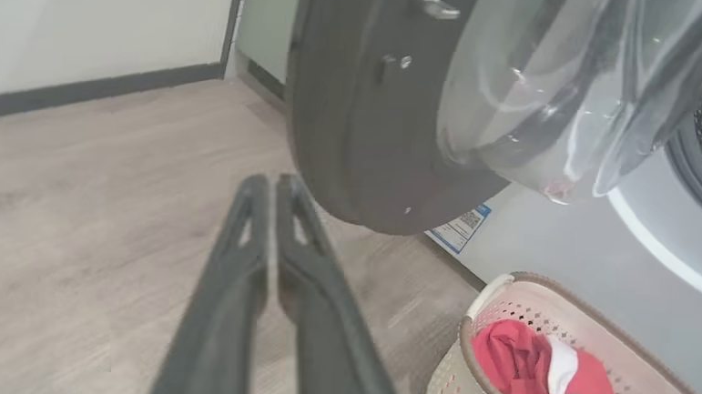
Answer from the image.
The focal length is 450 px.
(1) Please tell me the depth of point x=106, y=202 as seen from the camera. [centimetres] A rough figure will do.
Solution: 67 centimetres
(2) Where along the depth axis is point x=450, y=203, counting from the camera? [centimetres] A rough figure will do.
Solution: 44 centimetres
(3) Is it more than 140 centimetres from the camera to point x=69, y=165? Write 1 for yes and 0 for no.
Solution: 0
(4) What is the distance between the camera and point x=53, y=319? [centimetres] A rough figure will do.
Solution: 51 centimetres
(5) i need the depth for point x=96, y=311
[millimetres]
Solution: 543 millimetres
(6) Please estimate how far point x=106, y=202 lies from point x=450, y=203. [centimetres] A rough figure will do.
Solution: 53 centimetres
